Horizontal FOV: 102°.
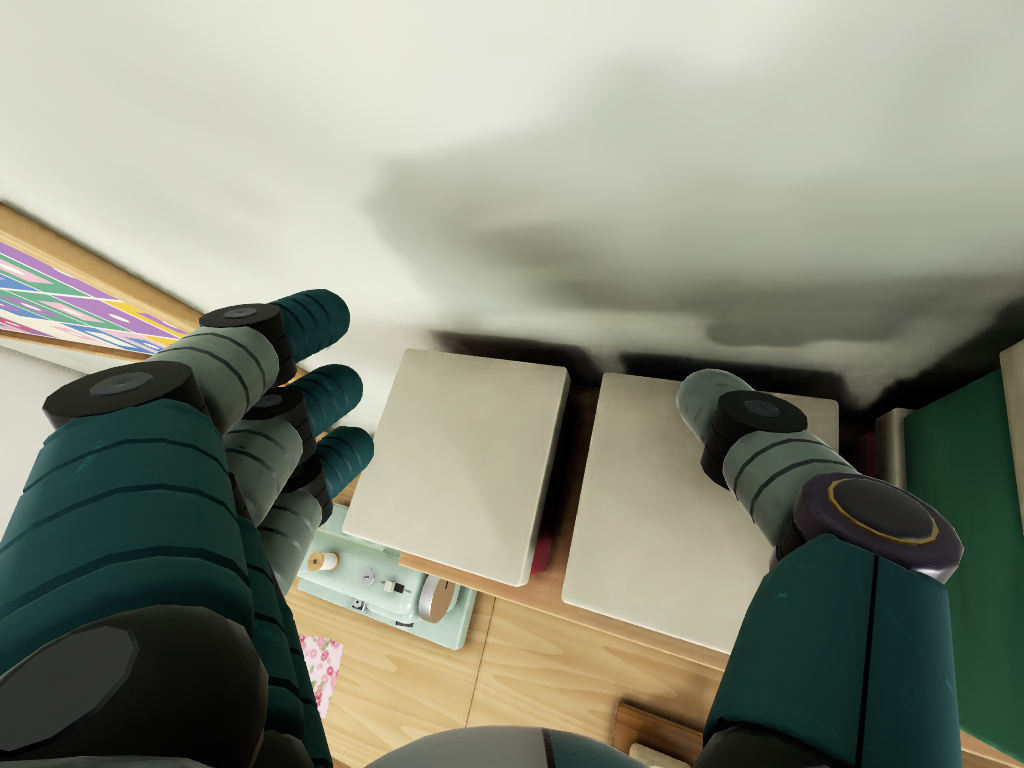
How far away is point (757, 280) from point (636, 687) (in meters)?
0.839

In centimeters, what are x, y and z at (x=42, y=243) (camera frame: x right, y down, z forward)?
(-35.9, -10.8, 31.8)

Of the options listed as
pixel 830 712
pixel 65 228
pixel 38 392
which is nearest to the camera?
pixel 830 712

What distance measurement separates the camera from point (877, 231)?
5.73 inches

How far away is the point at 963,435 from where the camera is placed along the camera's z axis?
0.555ft

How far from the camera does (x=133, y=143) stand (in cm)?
20.1

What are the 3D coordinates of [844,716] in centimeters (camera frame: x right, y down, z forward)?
(5.6, 5.6, 7.0)

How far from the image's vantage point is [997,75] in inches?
3.86

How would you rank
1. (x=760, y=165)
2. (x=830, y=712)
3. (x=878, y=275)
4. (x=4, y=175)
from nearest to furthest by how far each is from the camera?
(x=830, y=712) → (x=760, y=165) → (x=878, y=275) → (x=4, y=175)

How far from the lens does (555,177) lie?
0.158m

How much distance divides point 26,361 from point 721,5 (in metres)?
2.089

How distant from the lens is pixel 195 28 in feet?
0.448

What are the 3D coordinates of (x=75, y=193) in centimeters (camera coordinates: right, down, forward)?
(-27.5, -12.0, 26.2)

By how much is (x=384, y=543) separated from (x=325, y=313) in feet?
0.521

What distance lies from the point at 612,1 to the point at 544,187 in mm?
65

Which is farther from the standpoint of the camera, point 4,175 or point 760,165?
point 4,175

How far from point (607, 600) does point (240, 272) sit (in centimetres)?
33.8

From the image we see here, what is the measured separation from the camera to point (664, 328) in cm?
24.1

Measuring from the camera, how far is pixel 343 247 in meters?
0.244

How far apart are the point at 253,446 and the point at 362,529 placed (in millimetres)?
148

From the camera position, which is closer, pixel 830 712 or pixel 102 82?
pixel 830 712

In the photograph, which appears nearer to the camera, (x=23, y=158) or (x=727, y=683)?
(x=727, y=683)

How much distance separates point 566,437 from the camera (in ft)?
1.046
